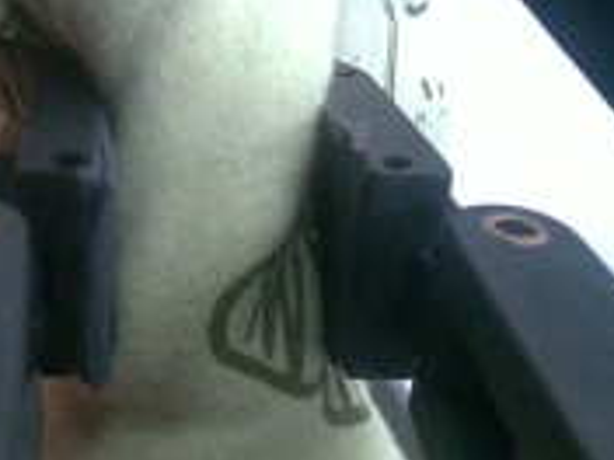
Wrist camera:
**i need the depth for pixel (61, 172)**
About 7.7 cm from the camera.

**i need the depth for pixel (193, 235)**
About 9.3 cm from the camera.

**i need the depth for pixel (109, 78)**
About 9.3 cm from the camera.

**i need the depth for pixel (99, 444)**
About 9.9 cm from the camera.

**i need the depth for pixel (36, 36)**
About 9.9 cm from the camera.

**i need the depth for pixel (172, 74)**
About 9.1 cm from the camera.

